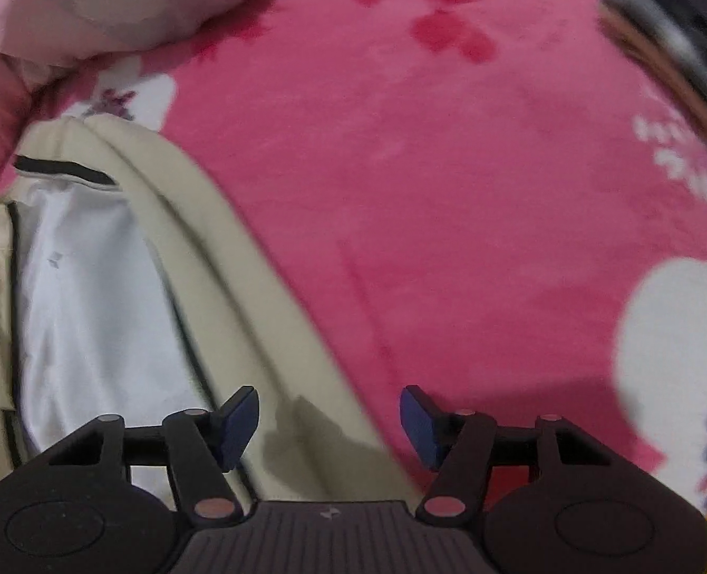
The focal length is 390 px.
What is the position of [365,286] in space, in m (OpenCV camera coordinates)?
(0.006, 0.000, 0.207)

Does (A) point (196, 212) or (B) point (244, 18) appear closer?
(A) point (196, 212)

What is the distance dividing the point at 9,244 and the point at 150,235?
24.5 centimetres

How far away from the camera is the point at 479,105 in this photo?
0.22 metres

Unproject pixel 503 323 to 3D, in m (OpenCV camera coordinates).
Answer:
(0.074, 0.018, 0.183)

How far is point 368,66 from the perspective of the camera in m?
0.25

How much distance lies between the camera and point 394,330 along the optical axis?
7.75 inches

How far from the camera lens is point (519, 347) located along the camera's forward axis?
0.585 feet

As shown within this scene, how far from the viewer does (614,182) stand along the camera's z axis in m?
0.18

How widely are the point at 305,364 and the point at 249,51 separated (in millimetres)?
275

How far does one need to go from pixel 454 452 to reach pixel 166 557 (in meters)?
0.06

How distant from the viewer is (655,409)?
5.90 inches

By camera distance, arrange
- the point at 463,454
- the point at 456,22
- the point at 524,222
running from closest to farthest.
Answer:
the point at 463,454, the point at 524,222, the point at 456,22

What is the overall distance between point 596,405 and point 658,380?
0.134 ft

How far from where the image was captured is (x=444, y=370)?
0.607 feet

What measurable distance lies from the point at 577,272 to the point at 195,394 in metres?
0.21

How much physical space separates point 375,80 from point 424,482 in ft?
0.82

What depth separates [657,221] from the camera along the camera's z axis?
16.8cm

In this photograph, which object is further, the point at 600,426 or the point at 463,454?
the point at 600,426

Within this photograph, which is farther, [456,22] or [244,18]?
[244,18]

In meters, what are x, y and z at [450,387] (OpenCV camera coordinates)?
(0.048, 0.048, 0.182)

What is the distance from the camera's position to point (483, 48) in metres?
0.23

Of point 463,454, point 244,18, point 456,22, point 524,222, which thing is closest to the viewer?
point 463,454
